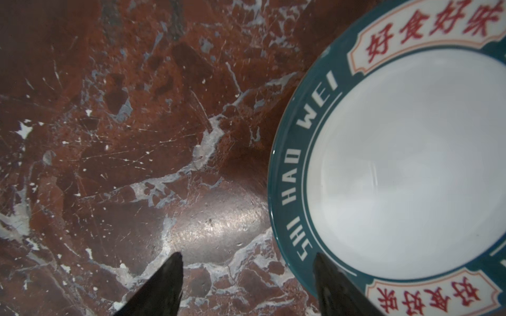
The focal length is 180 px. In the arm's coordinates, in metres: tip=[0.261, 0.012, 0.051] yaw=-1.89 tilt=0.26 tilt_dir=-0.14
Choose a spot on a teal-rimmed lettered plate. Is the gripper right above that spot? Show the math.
Teal-rimmed lettered plate: at (387, 169)
Going straight down, the gripper lands at: (247, 216)
Offset right in the image ≈ 0.099 m
Offset up in the image ≈ 0.036 m
Image right, in the arm's axes = (cos(yaw), sin(yaw)) = (cos(-1.89), sin(-1.89)) = (-0.314, -0.949)
Image up, in the arm's axes = (-sin(yaw), cos(yaw)) = (0.949, -0.314)
Move = offset right · image right + offset up · image up = 0.099 · (-0.314, -0.949) + 0.036 · (0.949, -0.314) = (0.003, -0.105) m
Target = tip + move = (0.261, 0.012) + (0.003, -0.105) = (0.264, -0.093) m
Distance to move = √(0.003² + (-0.105)²) = 0.105 m
Lined up (within 0.02 m)? 0.105 ≥ 0.02, so no
